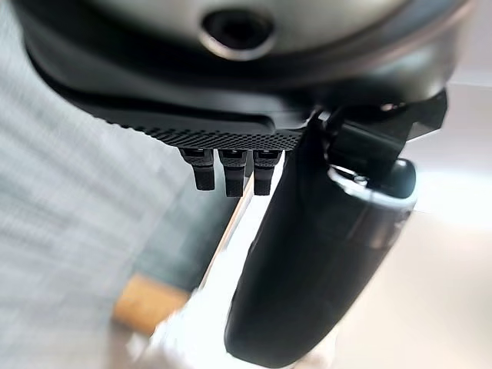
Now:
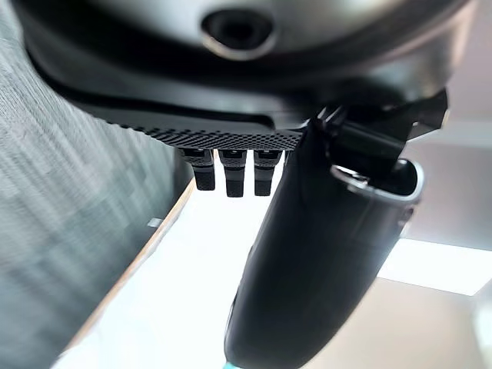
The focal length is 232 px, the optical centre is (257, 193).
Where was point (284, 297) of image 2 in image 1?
on the gripper
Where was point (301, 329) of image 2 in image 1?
on the gripper
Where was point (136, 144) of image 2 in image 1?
hidden
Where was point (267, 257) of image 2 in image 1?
on the gripper
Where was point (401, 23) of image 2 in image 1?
on the gripper
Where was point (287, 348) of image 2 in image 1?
on the gripper
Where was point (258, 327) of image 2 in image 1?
on the gripper
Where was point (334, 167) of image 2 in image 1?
on the gripper
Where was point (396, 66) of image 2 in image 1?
on the gripper
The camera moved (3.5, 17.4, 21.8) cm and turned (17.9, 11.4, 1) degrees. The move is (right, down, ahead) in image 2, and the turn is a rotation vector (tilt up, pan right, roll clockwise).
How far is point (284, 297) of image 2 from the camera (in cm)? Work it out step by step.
Same point in image 1: it moves with the camera, so can't triangulate
Depth by eye ≈ 6.4 cm
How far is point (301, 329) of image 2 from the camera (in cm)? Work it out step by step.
Same point in image 1: it moves with the camera, so can't triangulate
Depth by eye ≈ 6.6 cm
